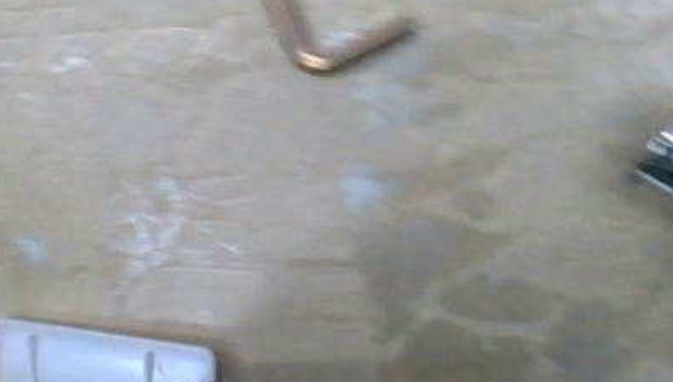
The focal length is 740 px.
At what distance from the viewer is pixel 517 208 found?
14.2cm

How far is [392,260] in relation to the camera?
14.7 cm

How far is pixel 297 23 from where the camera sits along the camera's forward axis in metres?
0.143

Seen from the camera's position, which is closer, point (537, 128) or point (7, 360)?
point (537, 128)

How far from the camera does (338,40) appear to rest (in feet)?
0.469

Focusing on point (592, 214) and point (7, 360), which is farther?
point (7, 360)

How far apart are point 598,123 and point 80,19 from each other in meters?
0.101

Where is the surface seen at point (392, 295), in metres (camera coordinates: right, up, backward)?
(0.011, -0.021, -0.148)

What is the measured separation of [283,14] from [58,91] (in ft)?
0.169

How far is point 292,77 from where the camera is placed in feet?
0.478

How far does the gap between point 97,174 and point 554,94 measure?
91mm

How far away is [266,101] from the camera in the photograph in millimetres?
147

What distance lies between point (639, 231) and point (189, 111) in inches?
3.40

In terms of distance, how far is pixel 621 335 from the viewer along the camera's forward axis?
141 millimetres

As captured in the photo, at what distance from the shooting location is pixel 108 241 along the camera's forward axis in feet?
0.516

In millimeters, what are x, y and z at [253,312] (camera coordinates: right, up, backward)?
(-18, -26, -154)

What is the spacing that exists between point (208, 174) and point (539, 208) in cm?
6.4

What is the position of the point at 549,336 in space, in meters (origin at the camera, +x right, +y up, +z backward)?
(0.039, -0.028, -0.144)

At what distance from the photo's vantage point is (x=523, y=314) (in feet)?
0.473
